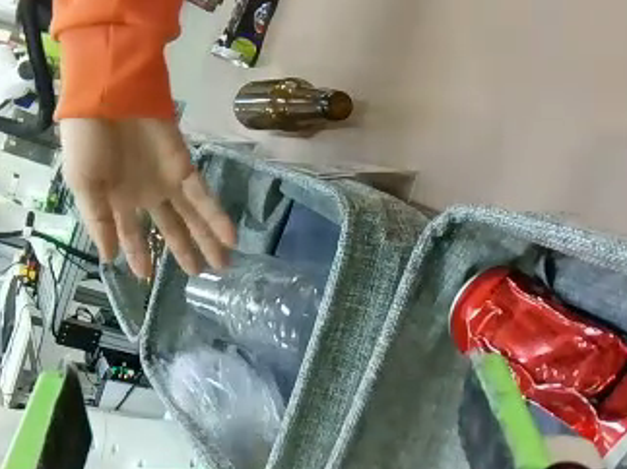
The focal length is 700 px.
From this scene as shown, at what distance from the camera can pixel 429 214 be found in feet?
1.618

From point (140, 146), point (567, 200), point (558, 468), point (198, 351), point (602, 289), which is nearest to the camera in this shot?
point (558, 468)

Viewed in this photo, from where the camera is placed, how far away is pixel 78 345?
2.353 meters

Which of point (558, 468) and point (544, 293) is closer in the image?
point (558, 468)

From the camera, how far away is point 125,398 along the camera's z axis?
234.4cm

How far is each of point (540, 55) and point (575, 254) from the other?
201 mm

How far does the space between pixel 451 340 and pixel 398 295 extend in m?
0.045

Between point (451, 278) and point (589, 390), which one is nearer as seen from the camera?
point (589, 390)

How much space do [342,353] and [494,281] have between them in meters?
0.110

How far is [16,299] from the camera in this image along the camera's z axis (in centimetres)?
243.8

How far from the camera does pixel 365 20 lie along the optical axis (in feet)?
2.115

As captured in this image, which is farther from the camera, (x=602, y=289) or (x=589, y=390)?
(x=602, y=289)

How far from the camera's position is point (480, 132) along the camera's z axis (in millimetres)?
467

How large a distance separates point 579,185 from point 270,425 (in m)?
0.322

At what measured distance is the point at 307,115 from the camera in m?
0.634

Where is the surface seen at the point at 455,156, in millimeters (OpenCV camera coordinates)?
(100, -54, 486)

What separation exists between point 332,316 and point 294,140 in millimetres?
344

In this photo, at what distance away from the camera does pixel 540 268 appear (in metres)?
0.356

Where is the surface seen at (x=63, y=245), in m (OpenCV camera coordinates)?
(-0.806, 0.040, 2.171)

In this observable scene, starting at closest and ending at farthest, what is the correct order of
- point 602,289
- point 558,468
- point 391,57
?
1. point 558,468
2. point 602,289
3. point 391,57

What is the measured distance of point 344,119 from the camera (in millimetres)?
628

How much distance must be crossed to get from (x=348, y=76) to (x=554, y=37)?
0.260 meters

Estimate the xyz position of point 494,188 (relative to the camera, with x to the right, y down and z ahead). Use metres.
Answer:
(0.116, -0.028, 0.441)
